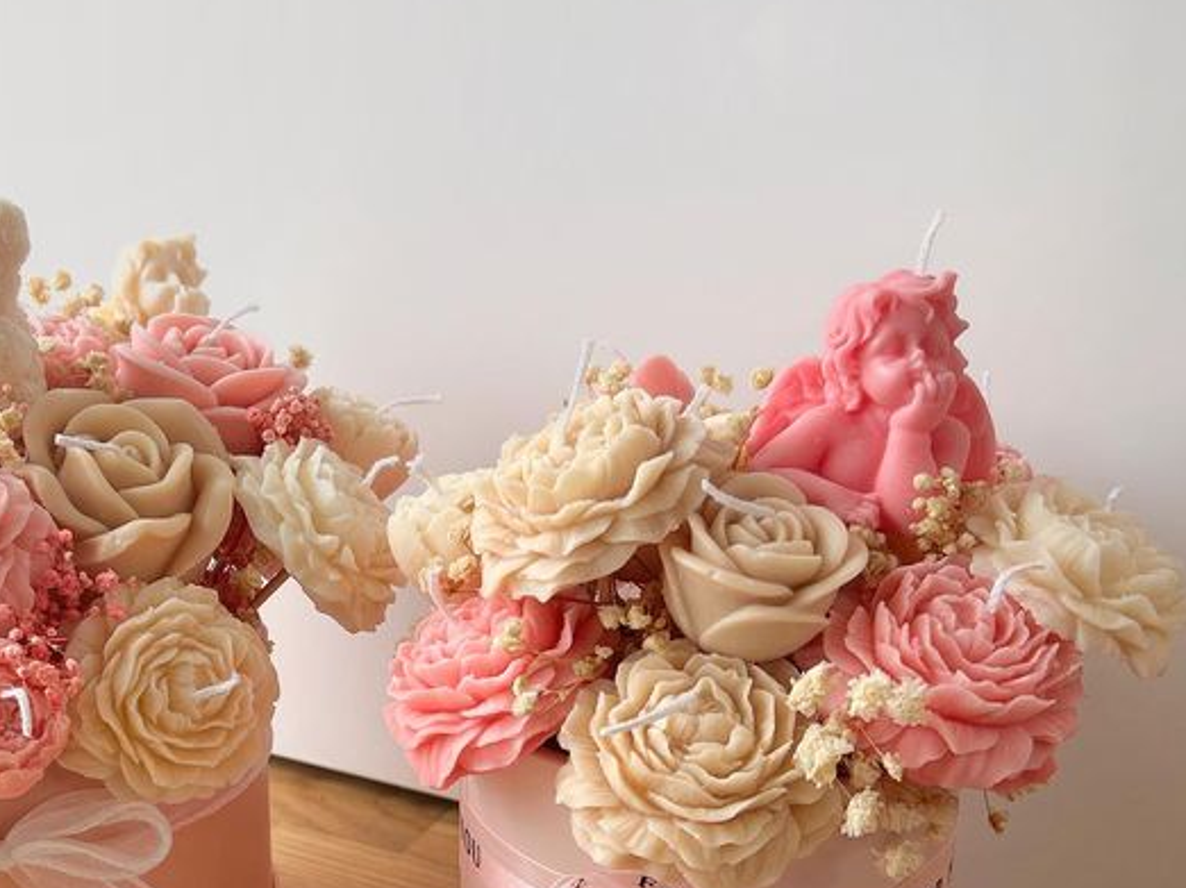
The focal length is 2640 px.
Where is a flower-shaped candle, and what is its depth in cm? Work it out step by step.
Position in the image: (691, 773)
Opposite edges: (571, 716), (825, 836)
Span in the image = sqrt((825 - 571)^2 + (836 - 716)^2) = 281 px
Actual span: about 6.1 cm
Distance = focal length * actual span / span in the image = 2640 * 6.1 / 281 = 57.3 cm
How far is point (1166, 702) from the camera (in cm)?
71.6
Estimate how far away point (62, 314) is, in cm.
70.5
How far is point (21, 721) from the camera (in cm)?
59.2
